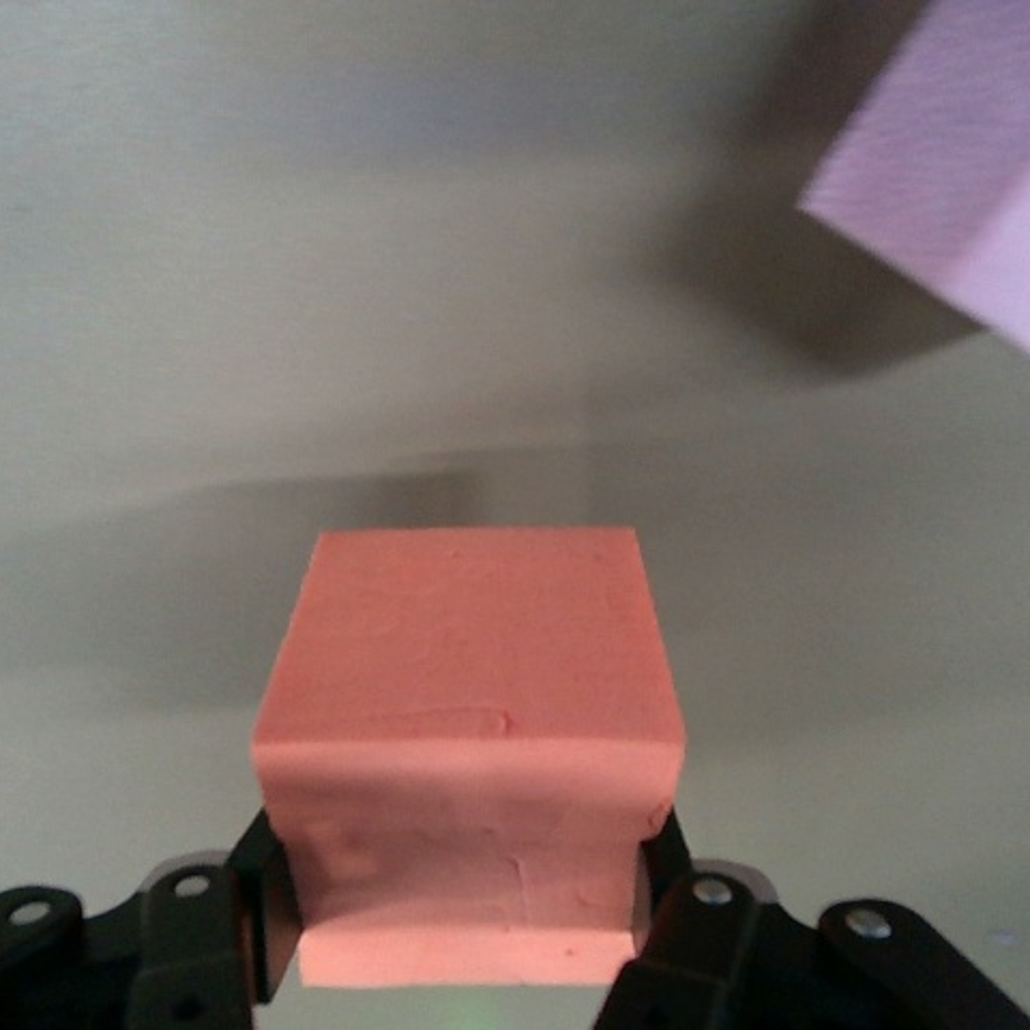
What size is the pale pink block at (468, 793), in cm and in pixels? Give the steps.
Actual span: about 8.2 cm
Edges: (466, 530), (471, 980)
Span in the image = sqrt((471 - 466)^2 + (980 - 530)^2) = 450 px
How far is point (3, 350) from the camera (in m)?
0.18
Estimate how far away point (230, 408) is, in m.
0.19
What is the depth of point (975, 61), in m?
0.15
